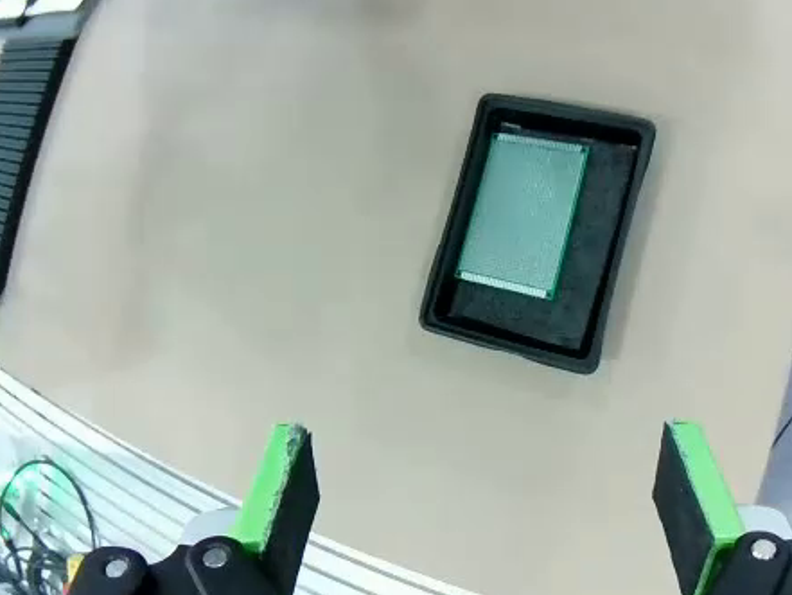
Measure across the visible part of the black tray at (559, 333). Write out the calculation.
True span: about 18.7 cm
Edge pixels: (506, 348), (567, 104)
Span in the image = sqrt((567 - 506)^2 + (348 - 104)^2) = 252 px
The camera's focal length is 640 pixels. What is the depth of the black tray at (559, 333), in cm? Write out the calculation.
Distance = focal length * true span / span in the image = 640 * 18.7 / 252 = 47.5 cm
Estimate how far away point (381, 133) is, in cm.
54.8
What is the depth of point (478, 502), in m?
0.48
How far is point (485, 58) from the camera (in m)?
0.53
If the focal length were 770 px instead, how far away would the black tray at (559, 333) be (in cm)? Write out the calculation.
Distance = focal length * true span / span in the image = 770 * 18.7 / 252 = 57.1 cm
